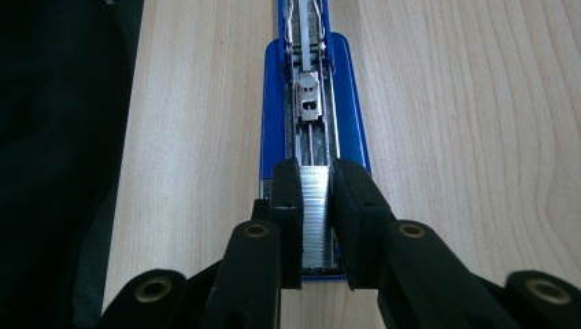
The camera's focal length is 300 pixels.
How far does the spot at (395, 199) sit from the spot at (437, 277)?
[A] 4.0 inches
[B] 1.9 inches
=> [A] 4.0 inches
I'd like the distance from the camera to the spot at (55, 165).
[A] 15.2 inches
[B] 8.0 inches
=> [B] 8.0 inches
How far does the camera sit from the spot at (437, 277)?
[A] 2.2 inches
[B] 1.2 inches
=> [A] 2.2 inches
